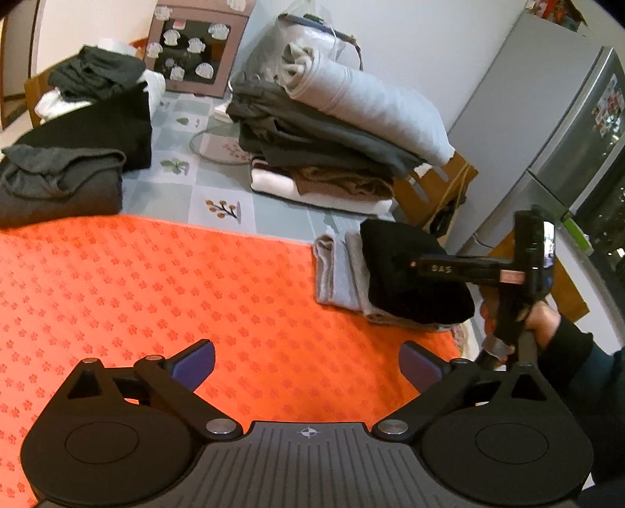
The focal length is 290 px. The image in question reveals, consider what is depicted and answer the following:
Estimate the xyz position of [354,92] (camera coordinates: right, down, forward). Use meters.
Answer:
(0.062, -0.242, 0.338)

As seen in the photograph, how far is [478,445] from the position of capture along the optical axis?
0.046 meters

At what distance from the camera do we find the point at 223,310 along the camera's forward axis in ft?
1.059

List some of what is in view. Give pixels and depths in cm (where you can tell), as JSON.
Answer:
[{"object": "orange mat", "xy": [156, 292], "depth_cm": 30.1}, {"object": "small pinkish label", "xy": [512, 278], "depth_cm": 22.7}, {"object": "fridge", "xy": [607, 106]}]

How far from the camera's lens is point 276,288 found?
14.57 inches

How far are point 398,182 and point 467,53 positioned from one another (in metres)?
0.734

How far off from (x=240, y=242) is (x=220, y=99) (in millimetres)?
595

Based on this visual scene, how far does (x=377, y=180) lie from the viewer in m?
0.479

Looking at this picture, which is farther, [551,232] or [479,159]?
[479,159]

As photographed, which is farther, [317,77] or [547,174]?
[547,174]

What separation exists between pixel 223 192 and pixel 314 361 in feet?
1.008

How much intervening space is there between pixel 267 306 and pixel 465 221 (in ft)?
3.718

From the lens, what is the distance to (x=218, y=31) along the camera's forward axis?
56.3 centimetres

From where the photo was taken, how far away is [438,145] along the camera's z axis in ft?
1.398

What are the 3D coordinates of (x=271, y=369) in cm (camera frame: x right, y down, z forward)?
(-3.9, 10.4, 29.9)

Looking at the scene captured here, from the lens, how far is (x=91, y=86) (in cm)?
34.8

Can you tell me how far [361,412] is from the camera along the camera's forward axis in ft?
0.983
